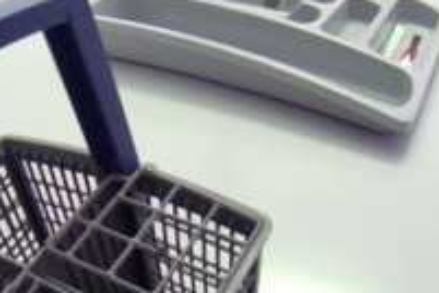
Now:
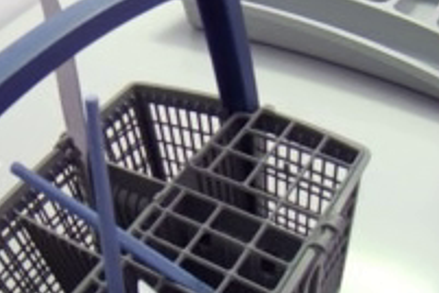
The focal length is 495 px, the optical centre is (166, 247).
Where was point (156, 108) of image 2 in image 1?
[28, 165]
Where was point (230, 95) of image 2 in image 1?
[103, 154]
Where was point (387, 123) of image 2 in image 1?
[311, 158]
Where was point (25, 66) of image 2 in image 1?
out of view
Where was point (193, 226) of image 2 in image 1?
out of view
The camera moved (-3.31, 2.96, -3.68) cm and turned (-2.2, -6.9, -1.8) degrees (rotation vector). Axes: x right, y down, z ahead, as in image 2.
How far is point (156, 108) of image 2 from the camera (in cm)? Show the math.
In image 1: (28, 165)
Lens distortion: too large to triangulate
Depth by eye ≈ 30.0 cm
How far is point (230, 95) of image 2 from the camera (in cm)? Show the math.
In image 1: (103, 154)
Lens distortion: too large to triangulate
Depth by eye ≈ 24.2 cm
